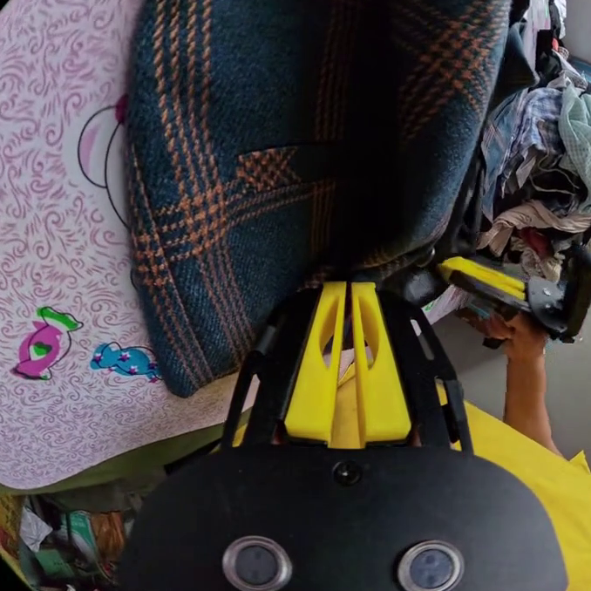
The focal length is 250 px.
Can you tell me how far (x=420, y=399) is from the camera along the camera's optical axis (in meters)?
0.07

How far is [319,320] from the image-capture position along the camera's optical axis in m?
0.10

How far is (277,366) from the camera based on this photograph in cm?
8.3

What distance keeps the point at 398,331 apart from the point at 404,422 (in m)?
0.04

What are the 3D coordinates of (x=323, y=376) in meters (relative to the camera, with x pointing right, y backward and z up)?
(0.009, -0.079, -0.027)

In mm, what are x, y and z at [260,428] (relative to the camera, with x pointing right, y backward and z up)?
(-11, -66, -38)

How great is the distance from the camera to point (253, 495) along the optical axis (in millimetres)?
45

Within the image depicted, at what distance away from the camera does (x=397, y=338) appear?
8.6 cm

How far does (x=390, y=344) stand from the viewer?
86 millimetres

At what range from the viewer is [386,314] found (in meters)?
0.10

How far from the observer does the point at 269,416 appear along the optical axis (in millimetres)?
69

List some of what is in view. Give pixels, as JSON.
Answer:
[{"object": "plaid vest", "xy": [310, 106]}, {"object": "bed", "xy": [13, 210]}]

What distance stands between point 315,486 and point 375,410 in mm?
29

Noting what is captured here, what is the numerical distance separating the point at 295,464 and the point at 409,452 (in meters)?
0.03
